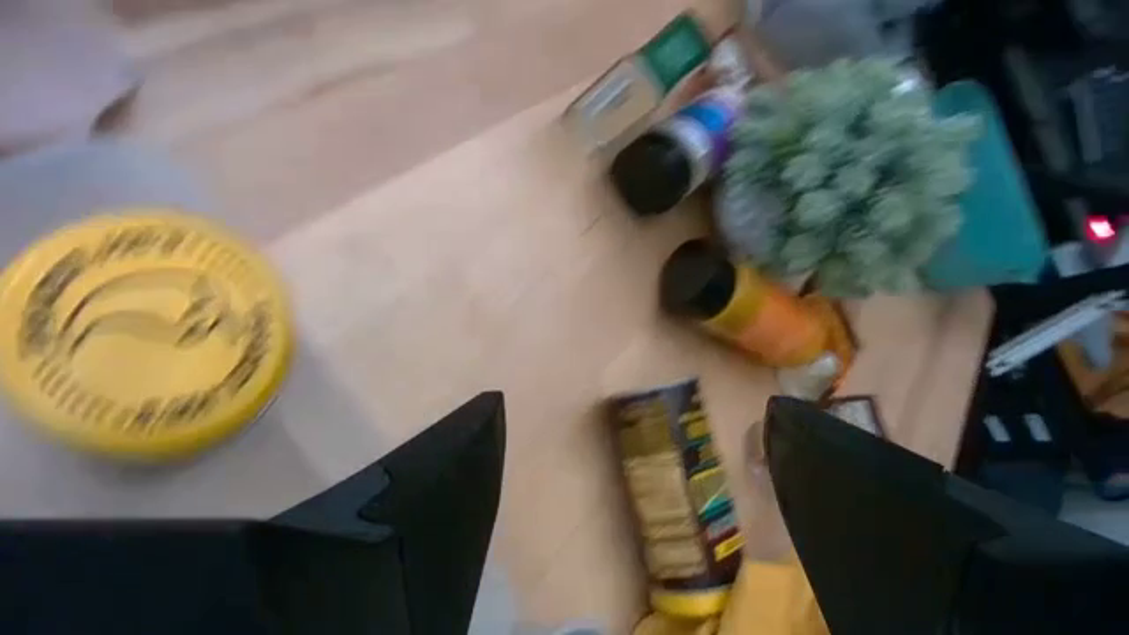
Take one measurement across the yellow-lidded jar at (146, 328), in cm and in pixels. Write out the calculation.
Physical size ≈ 5.0 cm
Endpoints: (146, 209), (146, 459)
Size in the image = 459 − 209 = 250 px
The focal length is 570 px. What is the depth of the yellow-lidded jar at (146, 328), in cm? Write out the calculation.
Distance from the camera = focal length × physical size ÷ size in the image = 570 × 5.0 ÷ 250 = 11.4 cm
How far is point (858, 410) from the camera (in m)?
0.454
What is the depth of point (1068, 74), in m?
0.917
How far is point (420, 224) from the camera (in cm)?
27.2
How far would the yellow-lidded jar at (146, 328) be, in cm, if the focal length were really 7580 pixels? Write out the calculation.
Distance from the camera = focal length × physical size ÷ size in the image = 7580 × 5.0 ÷ 250 = 151.6 cm
